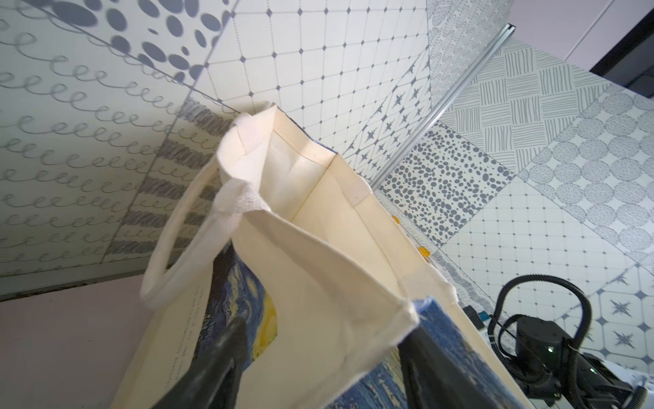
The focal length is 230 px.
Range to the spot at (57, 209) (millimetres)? About 245 millimetres.
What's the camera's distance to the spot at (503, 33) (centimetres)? 78.1 centimetres, roughly.
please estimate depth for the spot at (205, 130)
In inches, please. About 11.7 inches from the camera.
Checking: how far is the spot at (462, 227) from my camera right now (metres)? I'd estimate 0.824 metres.
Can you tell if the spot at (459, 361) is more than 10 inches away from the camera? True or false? false
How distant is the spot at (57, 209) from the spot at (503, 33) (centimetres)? Estimated: 117.6 centimetres.
